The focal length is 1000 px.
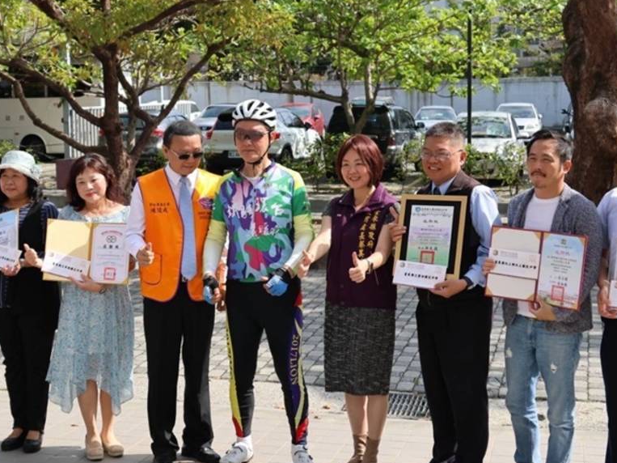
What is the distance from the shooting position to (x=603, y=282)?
181 inches

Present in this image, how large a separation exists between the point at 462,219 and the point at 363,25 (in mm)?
11888

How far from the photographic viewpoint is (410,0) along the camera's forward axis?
653 inches

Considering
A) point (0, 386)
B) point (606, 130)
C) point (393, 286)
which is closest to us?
point (393, 286)

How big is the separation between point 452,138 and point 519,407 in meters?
1.35

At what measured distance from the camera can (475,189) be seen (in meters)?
4.92

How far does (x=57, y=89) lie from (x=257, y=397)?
584 centimetres

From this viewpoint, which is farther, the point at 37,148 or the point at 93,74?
the point at 37,148

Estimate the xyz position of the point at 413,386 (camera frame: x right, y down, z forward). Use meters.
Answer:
(0.74, 1.10, 7.12)

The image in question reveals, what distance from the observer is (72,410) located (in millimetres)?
6496

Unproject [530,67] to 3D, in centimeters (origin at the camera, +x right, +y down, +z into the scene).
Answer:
(968, -717, 4376)

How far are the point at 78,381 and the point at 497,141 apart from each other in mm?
17442

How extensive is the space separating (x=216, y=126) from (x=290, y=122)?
2608 millimetres

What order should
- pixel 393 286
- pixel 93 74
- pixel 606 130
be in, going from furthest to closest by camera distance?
pixel 93 74 → pixel 606 130 → pixel 393 286

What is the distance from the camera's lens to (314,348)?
814 centimetres

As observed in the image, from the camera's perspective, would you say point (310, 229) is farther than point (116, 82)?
No

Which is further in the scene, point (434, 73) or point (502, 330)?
point (434, 73)

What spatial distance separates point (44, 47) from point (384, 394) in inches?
404

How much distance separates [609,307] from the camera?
4.50m

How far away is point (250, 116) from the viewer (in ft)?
17.2

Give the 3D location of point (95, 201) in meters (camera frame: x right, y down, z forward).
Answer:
(-1.20, -0.17, 5.56)

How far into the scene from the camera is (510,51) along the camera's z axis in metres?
20.8

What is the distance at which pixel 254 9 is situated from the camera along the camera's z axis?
1096 cm
